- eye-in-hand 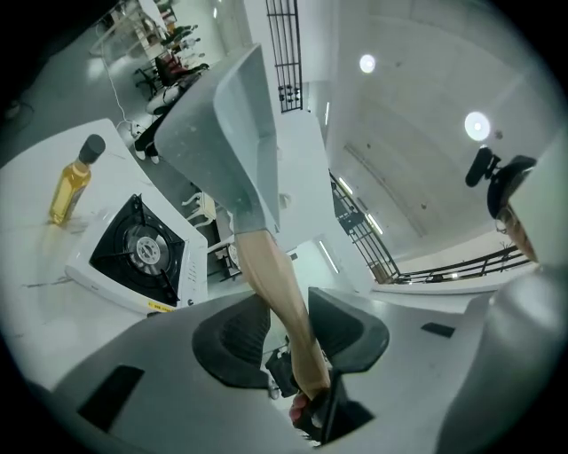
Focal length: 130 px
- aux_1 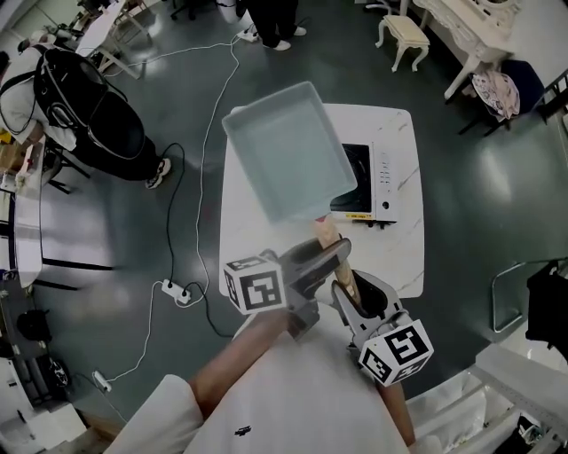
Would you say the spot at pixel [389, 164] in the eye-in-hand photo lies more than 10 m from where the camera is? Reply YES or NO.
NO

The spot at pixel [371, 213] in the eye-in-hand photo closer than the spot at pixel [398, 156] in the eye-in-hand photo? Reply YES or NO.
NO

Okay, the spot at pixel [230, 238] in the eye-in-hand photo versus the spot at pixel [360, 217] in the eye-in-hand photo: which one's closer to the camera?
The spot at pixel [230, 238] in the eye-in-hand photo, I think.

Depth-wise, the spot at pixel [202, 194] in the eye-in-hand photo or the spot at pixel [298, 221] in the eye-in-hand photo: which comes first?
The spot at pixel [202, 194] in the eye-in-hand photo is the nearer one.

